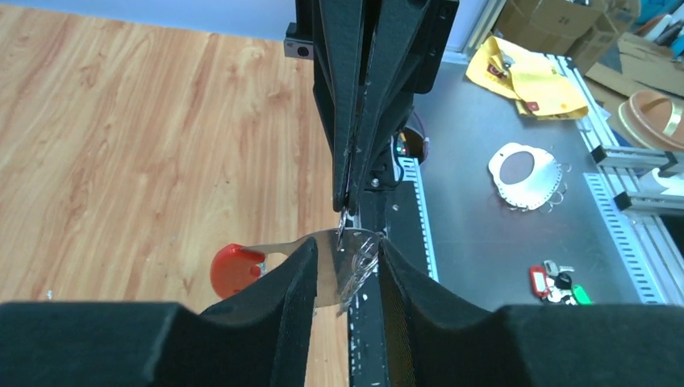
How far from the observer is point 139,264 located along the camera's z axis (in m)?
0.437

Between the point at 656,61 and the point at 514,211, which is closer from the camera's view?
the point at 514,211

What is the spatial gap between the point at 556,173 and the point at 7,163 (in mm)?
870

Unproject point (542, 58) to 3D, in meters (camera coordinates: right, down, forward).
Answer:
(0.436, -0.311, 0.774)

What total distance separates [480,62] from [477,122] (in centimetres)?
18.1

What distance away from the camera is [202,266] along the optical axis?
1.476ft

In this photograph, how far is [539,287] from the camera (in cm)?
51.2

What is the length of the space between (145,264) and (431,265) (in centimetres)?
38.5

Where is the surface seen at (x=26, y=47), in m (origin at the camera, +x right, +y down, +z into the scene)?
(-0.545, -0.254, 0.584)

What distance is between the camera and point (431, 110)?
68.2 cm

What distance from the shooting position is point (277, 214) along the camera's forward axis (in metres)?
0.507

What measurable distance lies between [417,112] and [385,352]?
1.437 ft

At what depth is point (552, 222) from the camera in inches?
23.18

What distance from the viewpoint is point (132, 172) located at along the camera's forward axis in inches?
19.70

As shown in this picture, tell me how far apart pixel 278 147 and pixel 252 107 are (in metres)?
0.097

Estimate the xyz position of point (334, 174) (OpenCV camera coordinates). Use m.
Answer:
(-0.005, -0.009, 0.133)

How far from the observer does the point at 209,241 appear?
469mm

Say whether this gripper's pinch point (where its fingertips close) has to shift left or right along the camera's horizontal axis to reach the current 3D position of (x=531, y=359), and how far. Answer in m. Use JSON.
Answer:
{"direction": "right", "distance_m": 0.017}

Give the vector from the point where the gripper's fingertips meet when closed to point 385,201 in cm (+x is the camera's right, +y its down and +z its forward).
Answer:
(6.0, -1.1, 40.0)

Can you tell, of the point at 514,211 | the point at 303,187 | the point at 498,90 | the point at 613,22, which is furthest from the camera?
the point at 613,22

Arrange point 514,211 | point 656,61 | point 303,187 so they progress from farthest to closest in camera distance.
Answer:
point 656,61 > point 514,211 > point 303,187

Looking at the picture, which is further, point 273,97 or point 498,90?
point 498,90

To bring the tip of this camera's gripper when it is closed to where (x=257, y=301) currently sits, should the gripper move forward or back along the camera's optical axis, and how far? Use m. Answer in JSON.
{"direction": "back", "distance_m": 0.070}

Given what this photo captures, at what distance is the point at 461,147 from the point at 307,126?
0.932ft

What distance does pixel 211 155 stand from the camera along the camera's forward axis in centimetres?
54.0

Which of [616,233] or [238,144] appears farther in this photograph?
[616,233]

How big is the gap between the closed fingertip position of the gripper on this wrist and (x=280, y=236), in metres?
0.356
